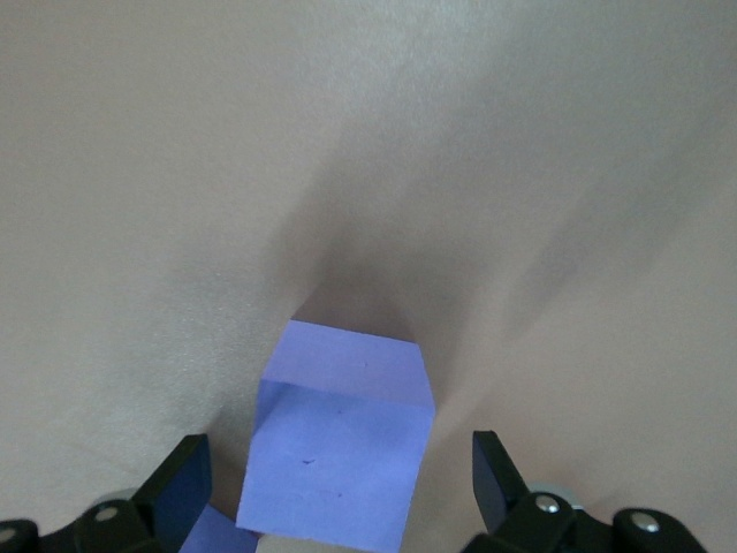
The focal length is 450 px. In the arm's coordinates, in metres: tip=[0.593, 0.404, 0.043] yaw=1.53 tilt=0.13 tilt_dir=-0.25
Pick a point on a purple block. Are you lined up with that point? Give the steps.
Purple block: at (340, 462)
Going straight down, the gripper lands at: (341, 440)
Gap right in the image: about 0.000 m
Gap up in the image: about -0.001 m
Image right, in the arm's axes = (cos(yaw), sin(yaw)) = (cos(1.53), sin(1.53)) = (0.041, 0.999)
Image up, in the arm's axes = (-sin(yaw), cos(yaw)) = (-0.999, 0.041)
Move = gap right * image right + gap up * image up = 0.000 * (0.041, 0.999) + (-0.001) * (-0.999, 0.041) = (0.001, 0.000) m
New position = tip + move = (0.593, 0.404) + (0.001, 0.000) = (0.594, 0.404) m
Length of the move = sqrt(0.001^2 + 0.000^2) = 0.001 m
Lined up (within 0.02 m)? 0.001 < 0.02, so yes
